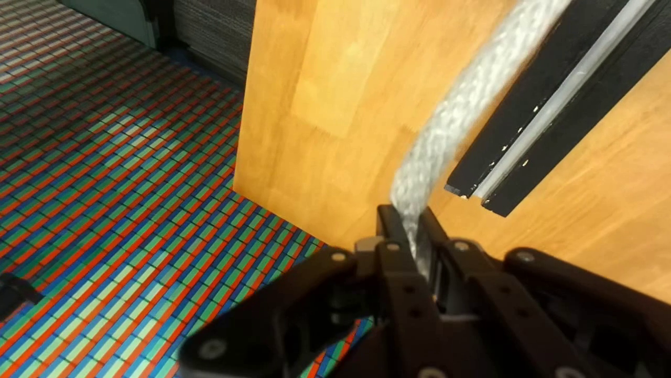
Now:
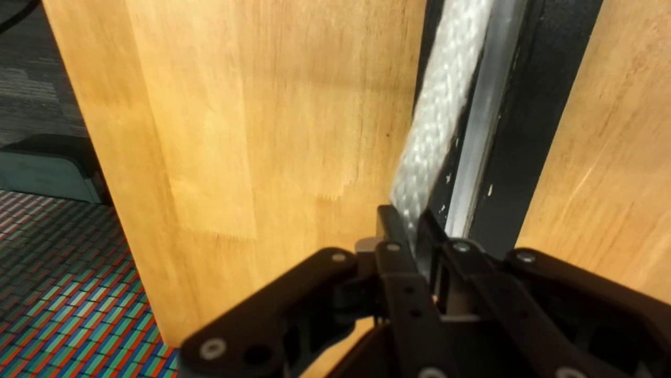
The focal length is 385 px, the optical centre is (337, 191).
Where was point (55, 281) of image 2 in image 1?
[113, 108]
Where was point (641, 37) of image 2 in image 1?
[654, 101]
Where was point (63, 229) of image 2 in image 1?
[120, 63]
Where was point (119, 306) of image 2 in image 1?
[167, 148]
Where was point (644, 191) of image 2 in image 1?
[612, 192]
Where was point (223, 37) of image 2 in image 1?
out of view
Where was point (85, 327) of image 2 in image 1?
[138, 155]
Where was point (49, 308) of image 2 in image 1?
[108, 131]
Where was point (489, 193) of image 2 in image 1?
[523, 164]
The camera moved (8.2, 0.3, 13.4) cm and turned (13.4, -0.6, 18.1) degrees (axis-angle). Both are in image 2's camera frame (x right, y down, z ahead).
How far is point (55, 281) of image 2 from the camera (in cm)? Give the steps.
Same point in image 1: (113, 108)
Lens distortion: small
Without the rotation = (113, 108) rotated by (-13.4, 0.6, -18.1) degrees = (118, 270)
Shift in x = 118 - 55 = 63 px
Pixels from centre = 118 - 337 = -219 px
Depth = (focal length × move right - pixels from centre × move ahead) / shift = (385 × 8.2 - (-219) × 13.4) / 63 = (3157 - (-2934.6)) / 63 = 6091.6 / 63 = 96.7 cm
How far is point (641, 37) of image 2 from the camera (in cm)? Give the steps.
Same point in image 1: (654, 101)
Lens distortion: small
Without the rotation = (654, 101) rotated by (-13.4, 0.6, -18.1) degrees = (615, 101)
Shift in y = 101 - 37 = 64 px
Pixels from centre = 101 - 191 = -90 px
Depth = (focal length × move down - pixels from centre × move ahead) / shift = (385 × 0.3 - (-90) × 13.4) / 64 = (115.5 - (-1206)) / 64 = 1321.5 / 64 = 20.6 cm
